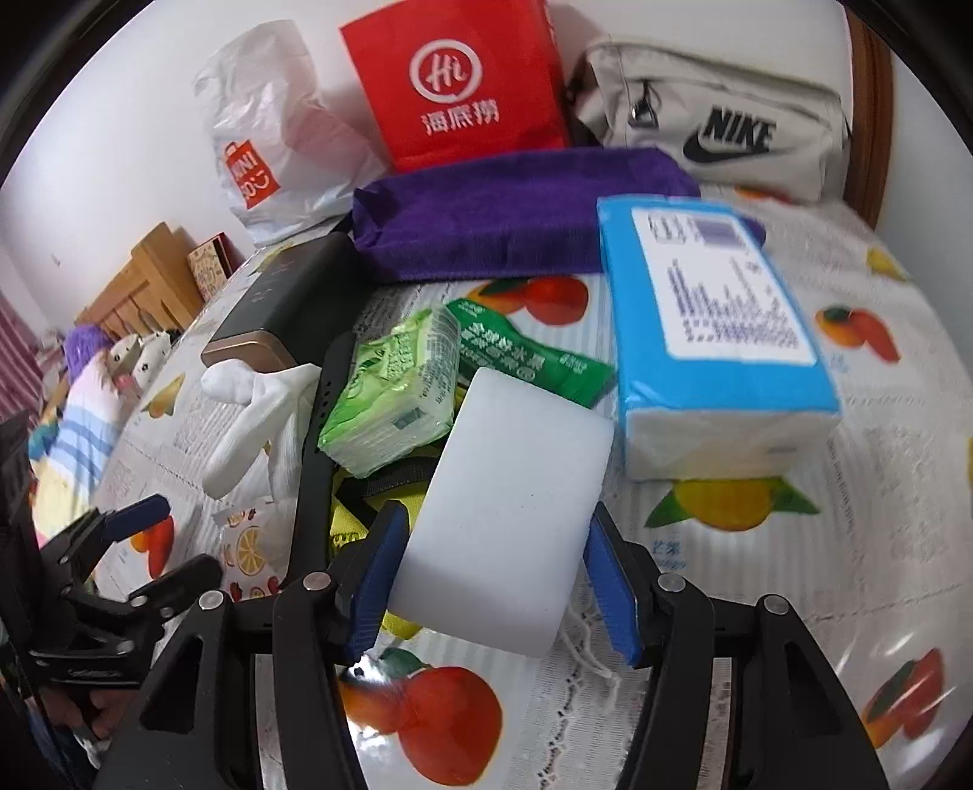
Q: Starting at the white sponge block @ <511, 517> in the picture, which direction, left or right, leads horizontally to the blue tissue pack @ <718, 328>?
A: Right
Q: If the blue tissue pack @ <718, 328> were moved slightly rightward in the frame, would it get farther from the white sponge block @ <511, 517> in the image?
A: Yes
